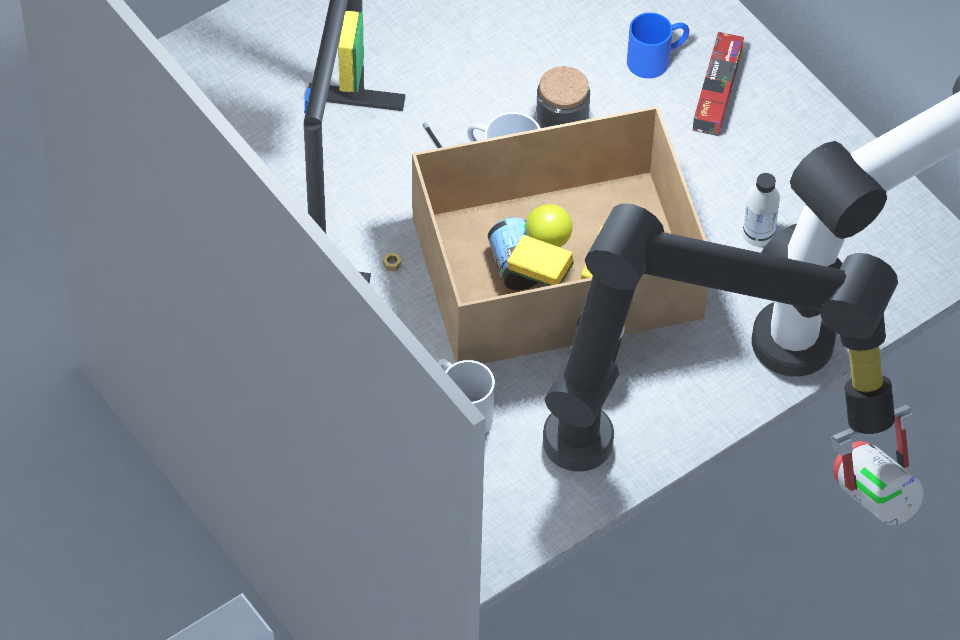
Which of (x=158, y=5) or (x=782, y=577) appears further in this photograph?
(x=158, y=5)

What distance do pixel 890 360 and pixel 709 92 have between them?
922 mm

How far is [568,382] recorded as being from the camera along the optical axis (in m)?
4.788

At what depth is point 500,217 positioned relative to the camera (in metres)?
5.198

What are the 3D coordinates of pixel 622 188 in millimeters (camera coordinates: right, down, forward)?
(230, -212, 5235)

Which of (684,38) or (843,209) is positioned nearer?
(843,209)

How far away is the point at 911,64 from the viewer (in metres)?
6.414

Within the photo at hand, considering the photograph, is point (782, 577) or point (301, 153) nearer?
point (301, 153)

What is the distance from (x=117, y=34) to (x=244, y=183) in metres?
0.335

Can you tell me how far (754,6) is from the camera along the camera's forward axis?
21.301 feet

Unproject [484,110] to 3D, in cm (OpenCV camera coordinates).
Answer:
(0.7, -34.4, 532.5)

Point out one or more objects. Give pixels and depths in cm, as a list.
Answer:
- jar (881, 484): 460.9 cm
- bottle (761, 211): 509.9 cm

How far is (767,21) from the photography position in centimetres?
647.1

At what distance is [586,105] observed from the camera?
17.109 feet

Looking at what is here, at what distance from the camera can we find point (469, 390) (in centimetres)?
498.8

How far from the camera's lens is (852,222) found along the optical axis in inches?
187.35

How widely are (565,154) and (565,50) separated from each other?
30.7 cm

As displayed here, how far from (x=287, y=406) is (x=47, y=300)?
3.883 ft
